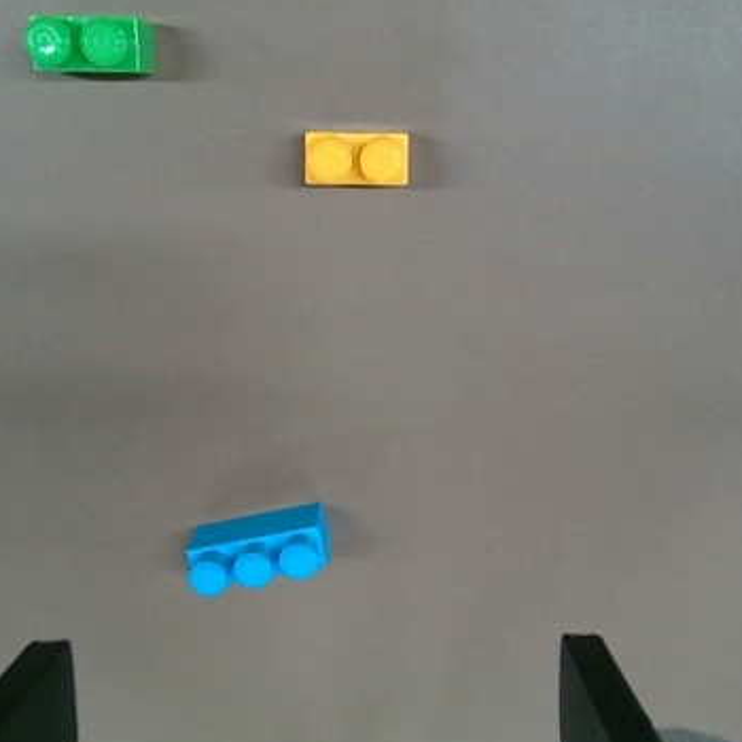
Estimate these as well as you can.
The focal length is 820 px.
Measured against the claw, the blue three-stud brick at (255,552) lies left.
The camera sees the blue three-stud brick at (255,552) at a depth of 22 inches.
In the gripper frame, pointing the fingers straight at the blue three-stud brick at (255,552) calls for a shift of 3 inches left and 5 inches down.
